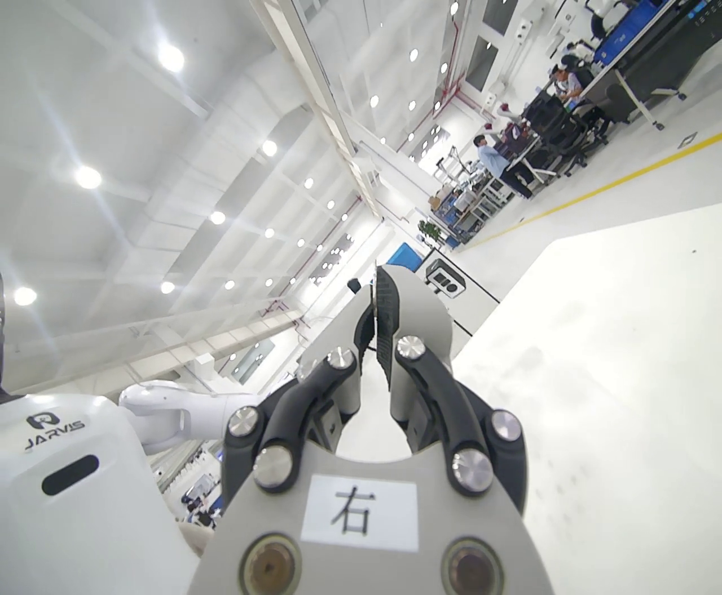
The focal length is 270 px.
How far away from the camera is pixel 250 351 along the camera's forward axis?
6181 millimetres

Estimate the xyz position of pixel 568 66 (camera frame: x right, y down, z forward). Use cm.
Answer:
(220.4, -216.5, 258.9)

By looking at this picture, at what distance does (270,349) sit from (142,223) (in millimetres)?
3814

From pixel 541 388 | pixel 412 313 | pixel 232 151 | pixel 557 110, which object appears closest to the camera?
pixel 412 313

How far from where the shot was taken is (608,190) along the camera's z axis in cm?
200.1

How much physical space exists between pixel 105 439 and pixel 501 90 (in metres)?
7.642

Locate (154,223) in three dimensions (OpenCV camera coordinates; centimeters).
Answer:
(-248.0, -65.4, 326.7)

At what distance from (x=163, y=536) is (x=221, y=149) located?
385.6 centimetres

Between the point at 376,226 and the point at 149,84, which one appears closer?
the point at 149,84

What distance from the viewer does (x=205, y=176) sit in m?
3.402

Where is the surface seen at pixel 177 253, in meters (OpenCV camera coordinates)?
(-2.537, -0.324, 3.792)

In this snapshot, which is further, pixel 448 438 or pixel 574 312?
pixel 574 312

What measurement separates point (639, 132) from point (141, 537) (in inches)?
147.17

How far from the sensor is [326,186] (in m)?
5.587

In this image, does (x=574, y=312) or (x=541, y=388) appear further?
(x=574, y=312)

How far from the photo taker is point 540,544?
21.3 cm

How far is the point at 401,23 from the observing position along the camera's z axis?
4.120m

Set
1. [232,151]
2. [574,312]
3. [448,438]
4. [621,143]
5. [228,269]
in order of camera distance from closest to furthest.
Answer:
[448,438] < [574,312] < [621,143] < [232,151] < [228,269]

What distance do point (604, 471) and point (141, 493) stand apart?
56.6 cm

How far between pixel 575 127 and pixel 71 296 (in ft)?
20.084

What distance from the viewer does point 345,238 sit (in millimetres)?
6414

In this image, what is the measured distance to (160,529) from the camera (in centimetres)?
33.7

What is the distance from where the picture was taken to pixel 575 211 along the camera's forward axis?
2318mm
